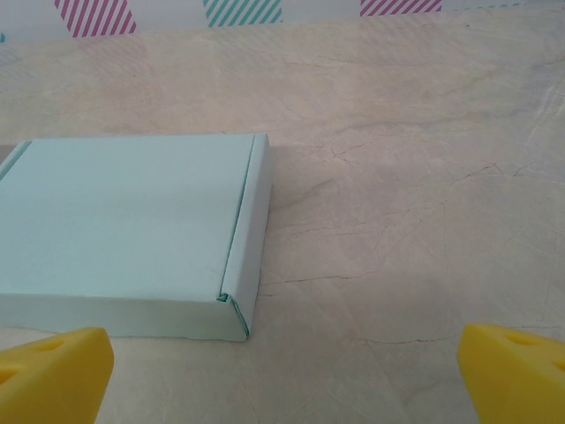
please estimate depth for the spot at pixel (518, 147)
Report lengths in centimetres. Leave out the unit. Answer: 22.2
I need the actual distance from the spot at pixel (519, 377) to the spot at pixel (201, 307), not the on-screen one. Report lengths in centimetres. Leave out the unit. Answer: 10.3
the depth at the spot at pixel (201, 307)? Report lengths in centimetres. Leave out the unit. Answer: 13.6
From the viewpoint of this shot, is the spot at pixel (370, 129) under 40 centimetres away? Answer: yes
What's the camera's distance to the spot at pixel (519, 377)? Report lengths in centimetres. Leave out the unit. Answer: 7.1
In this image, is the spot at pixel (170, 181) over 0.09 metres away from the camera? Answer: yes
